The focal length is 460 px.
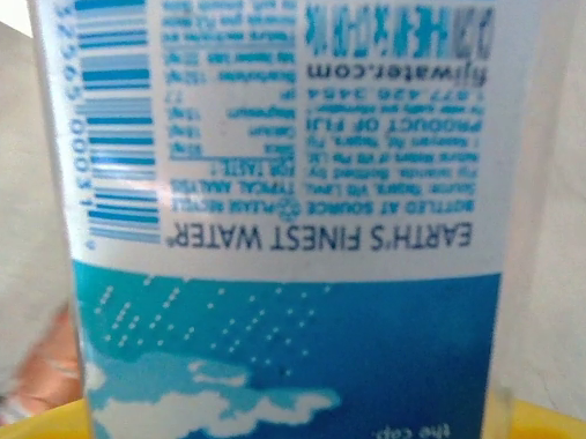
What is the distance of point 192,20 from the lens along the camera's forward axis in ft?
0.142

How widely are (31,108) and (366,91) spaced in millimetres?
514

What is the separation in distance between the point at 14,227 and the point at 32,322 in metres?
0.104

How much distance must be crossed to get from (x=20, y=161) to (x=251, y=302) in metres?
0.490

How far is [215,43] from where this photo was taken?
4.3 cm

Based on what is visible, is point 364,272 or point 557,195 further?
point 557,195

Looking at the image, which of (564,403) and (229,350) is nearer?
(229,350)

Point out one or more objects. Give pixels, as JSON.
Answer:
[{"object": "clear water bottle", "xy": [290, 242]}]

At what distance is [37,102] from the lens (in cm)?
46.1

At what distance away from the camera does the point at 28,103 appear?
46.9 centimetres

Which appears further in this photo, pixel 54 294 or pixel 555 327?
pixel 54 294

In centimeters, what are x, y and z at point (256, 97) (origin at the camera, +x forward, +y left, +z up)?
(4.3, 0.3, 1.1)

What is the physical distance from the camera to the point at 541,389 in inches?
8.04

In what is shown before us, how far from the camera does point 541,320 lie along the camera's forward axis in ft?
0.693

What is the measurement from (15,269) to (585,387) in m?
0.439

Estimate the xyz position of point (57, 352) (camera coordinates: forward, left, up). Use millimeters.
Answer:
(275, 146, -83)

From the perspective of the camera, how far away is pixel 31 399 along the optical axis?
26.9cm

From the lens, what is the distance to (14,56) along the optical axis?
507 mm
